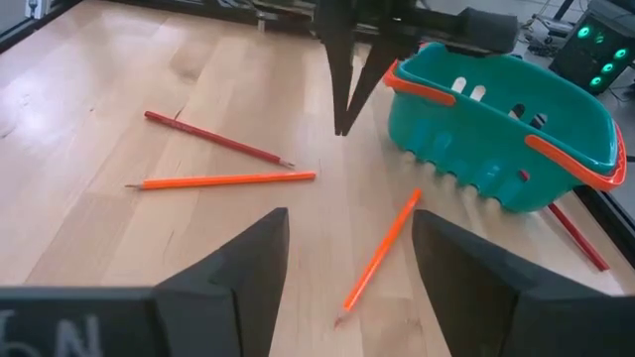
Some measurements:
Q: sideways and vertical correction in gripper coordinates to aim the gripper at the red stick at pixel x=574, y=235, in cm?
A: right 25.5 cm; down 11.8 cm
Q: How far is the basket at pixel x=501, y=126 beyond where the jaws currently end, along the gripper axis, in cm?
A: 18.5 cm
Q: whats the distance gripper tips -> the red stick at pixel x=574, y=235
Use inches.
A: 13.5 in
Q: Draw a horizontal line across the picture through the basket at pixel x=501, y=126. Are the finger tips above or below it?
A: below
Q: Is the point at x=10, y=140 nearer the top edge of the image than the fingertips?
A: yes
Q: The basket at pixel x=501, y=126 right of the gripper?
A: yes
